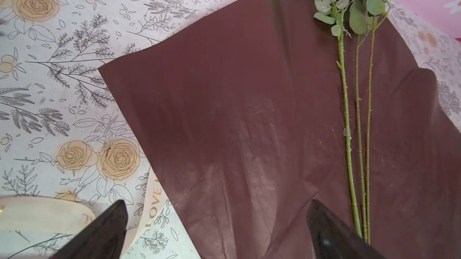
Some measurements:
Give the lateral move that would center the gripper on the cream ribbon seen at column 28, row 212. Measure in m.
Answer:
0.165 left
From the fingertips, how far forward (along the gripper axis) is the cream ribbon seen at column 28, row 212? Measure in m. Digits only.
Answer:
0.044
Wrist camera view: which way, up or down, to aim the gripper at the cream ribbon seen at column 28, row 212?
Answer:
down
